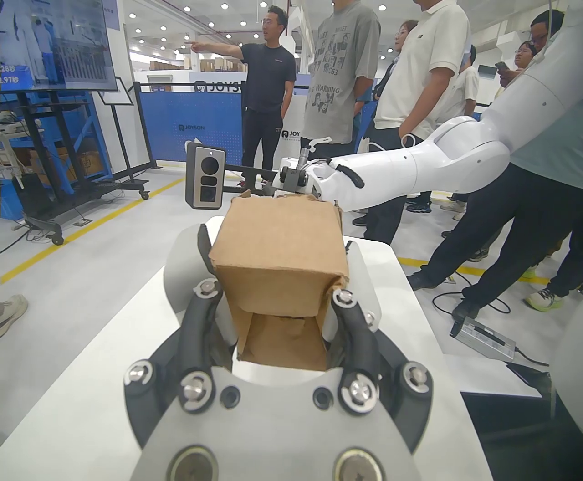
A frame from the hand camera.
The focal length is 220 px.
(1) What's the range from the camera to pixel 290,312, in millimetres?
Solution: Somewhere near 120 millimetres.
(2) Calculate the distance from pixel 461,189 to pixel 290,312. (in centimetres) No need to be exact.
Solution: It's about 40 centimetres.
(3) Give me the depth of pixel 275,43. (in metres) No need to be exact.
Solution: Around 1.78 metres.
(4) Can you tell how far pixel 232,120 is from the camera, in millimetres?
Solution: 2788 millimetres from the camera.
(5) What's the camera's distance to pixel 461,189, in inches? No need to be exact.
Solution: Depth: 14 inches.
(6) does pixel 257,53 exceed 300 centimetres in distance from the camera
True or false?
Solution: False
